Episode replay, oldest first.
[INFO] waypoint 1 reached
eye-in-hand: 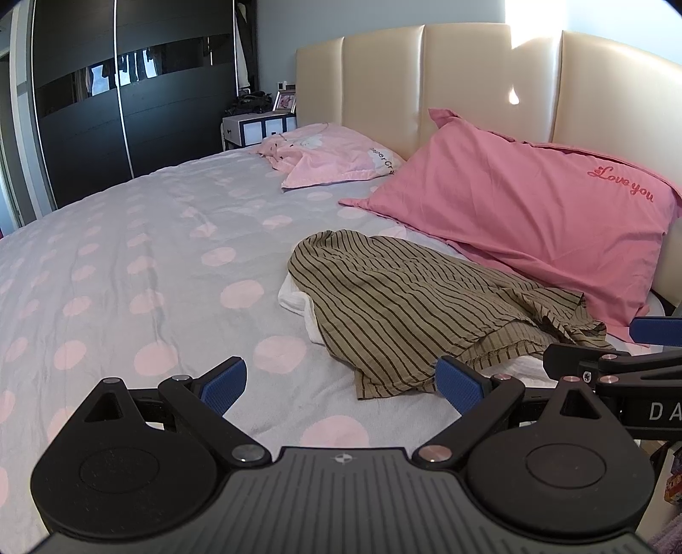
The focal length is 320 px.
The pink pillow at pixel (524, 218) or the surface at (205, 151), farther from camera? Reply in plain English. Between the pink pillow at pixel (524, 218) and the surface at (205, 151), the object deeper in the scene is the surface at (205, 151).
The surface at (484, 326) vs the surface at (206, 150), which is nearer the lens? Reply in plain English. Of the surface at (484, 326) and the surface at (206, 150), the lower depth value goes to the surface at (484, 326).
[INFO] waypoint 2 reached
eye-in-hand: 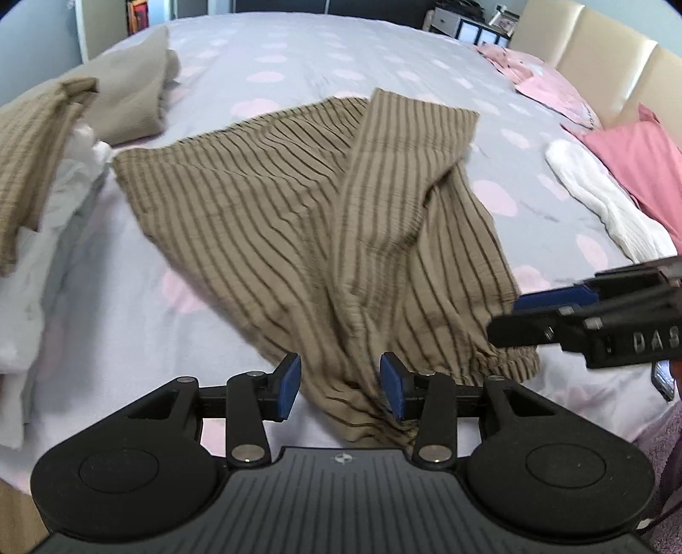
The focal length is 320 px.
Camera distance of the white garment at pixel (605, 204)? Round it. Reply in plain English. The image puts the white garment at pixel (605, 204) at a depth of 0.4 m.
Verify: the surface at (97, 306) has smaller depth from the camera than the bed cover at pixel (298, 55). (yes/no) Yes
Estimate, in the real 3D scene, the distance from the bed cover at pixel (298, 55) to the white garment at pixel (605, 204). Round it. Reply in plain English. In the real scene, the bed cover at pixel (298, 55) and the white garment at pixel (605, 204) are separated by 0.7 m, point to point.
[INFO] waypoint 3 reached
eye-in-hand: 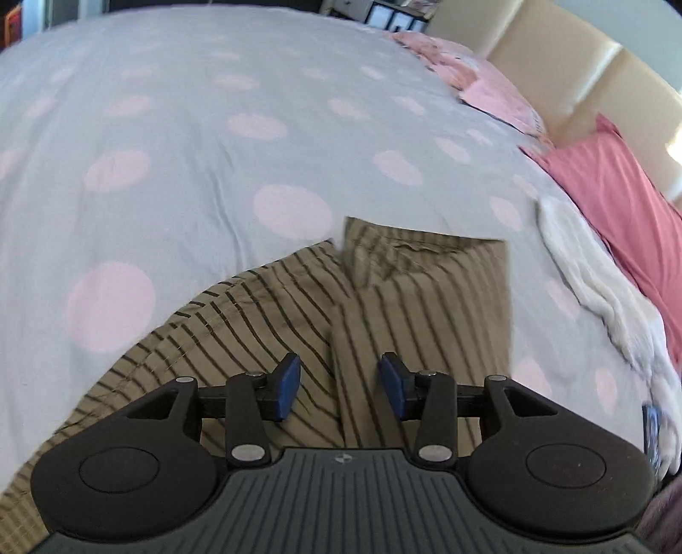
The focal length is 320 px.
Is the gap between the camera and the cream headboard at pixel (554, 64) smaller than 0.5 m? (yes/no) No
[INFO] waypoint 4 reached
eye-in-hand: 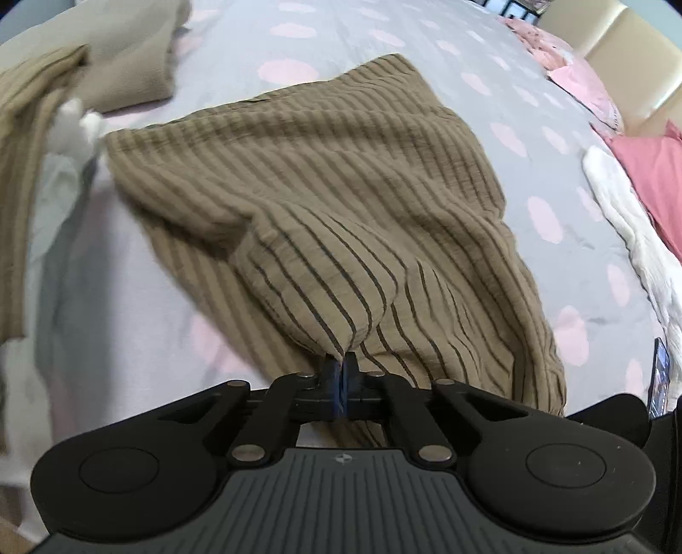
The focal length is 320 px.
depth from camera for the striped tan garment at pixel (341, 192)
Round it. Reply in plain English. In camera coordinates, the striped tan garment at pixel (341, 192) has a depth of 0.2 m.
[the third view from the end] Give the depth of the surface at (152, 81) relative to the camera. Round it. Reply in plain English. The distance from the camera to the surface at (152, 81) is 0.3 m.
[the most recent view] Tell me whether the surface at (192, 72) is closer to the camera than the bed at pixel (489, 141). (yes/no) Yes
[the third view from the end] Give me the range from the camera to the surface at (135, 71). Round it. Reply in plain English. The estimated depth of the surface at (135, 71) from the camera is 0.3 m.
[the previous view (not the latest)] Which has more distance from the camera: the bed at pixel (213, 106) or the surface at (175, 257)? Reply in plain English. Of the surface at (175, 257) and the bed at pixel (213, 106), the one with the larger depth is the bed at pixel (213, 106).
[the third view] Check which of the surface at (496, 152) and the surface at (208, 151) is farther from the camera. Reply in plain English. Out of the surface at (496, 152) and the surface at (208, 151), the one further from the camera is the surface at (496, 152).
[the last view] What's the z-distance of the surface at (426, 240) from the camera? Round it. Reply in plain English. The surface at (426, 240) lies at roughly 0.2 m from the camera.
